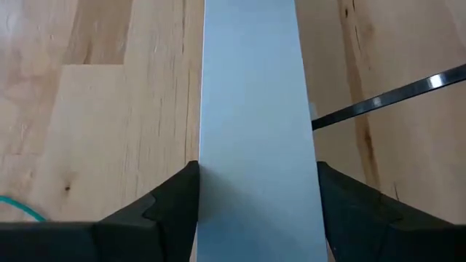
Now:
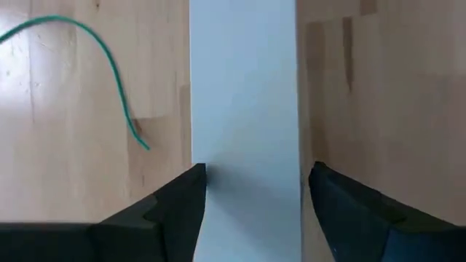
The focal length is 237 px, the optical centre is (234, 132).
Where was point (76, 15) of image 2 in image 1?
[39, 204]
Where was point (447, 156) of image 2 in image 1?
out of view
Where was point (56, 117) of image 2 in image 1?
out of view
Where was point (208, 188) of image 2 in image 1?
moved
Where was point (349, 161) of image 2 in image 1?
out of view
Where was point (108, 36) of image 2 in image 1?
hidden
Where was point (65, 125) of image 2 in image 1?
out of view
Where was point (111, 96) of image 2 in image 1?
out of view
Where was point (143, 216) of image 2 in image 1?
on the gripper
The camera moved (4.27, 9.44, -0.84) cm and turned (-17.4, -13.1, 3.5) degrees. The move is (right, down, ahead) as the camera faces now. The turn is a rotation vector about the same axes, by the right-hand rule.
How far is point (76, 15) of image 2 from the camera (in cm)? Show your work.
Match in image 1: (39, 204)
Lens distortion: small
Without the rotation = (39, 204) rotated by (17.4, 13.1, -3.5) degrees = (125, 133)
Shift in y = 133 − 15 = 118 px
Pixels from centre = 133 − 132 = 1 px
Depth = (focal length × move down − pixels from centre × move ahead) ÷ shift = (237 × 9.44 − 1 × (-0.84)) ÷ 118 = (2237.28 − (-0.84)) ÷ 118 = 2238.12 ÷ 118 = 19.0 cm
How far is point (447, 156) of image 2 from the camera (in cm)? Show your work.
Match in image 1: out of view, so can't triangulate
Estimated depth ≈ 13.5 cm
